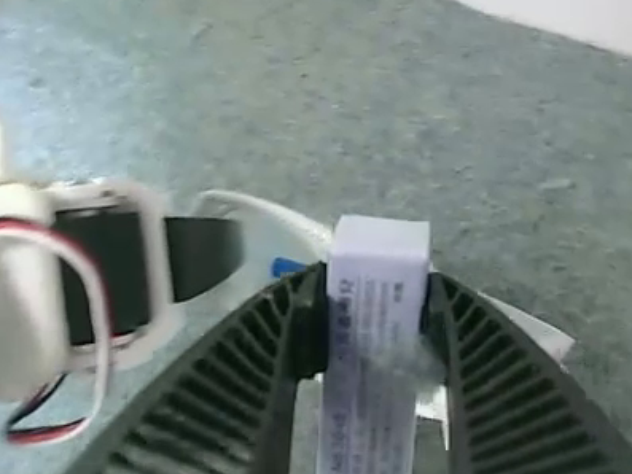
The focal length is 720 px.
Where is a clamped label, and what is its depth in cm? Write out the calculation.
Position in the image: (378, 274)
Edges: (323, 383), (414, 388)
Size in pixels = sqrt((414 - 323)^2 + (388 - 383)^2) = 91 px
True size: about 1.7 cm
Depth = focal length * true size / size in pixels = 720 * 1.7 / 91 = 13.5 cm
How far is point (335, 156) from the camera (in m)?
0.547
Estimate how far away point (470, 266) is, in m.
0.473
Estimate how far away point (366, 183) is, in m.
0.528
